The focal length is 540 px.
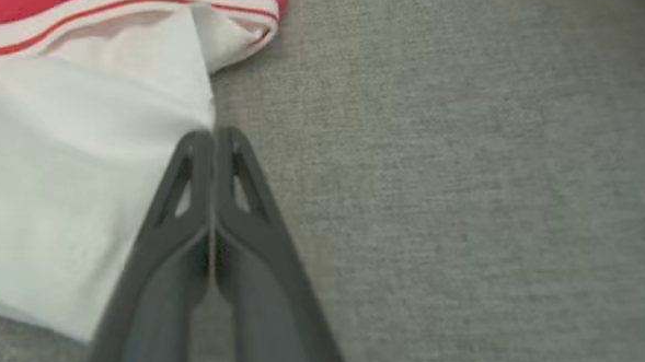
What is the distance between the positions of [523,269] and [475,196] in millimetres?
18

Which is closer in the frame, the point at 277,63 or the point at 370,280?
the point at 370,280

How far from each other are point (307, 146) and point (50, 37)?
78mm

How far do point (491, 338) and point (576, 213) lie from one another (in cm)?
3.4

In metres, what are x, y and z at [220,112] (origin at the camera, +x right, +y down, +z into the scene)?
(-0.027, -0.018, 0.145)

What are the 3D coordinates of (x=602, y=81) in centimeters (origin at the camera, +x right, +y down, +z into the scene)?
(6.8, -2.5, 15.0)

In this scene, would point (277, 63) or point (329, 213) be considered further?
point (277, 63)

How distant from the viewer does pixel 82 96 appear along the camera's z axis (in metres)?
0.125

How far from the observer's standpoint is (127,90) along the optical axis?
12.7 cm

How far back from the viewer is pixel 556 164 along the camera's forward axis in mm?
137

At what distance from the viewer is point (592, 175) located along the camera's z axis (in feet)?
0.445

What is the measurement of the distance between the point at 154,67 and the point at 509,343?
0.330ft

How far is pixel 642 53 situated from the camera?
15.5 cm

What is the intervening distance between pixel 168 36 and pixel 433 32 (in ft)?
0.246

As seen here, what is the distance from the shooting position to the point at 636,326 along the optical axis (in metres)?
0.120

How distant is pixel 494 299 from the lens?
122mm

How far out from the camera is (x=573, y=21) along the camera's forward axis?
16.1 cm

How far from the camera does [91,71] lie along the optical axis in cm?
13.0

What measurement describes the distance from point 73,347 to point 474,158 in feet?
0.329

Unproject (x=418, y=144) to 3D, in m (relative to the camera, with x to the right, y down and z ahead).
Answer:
(0.023, -0.009, 0.140)

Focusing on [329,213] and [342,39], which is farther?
[342,39]
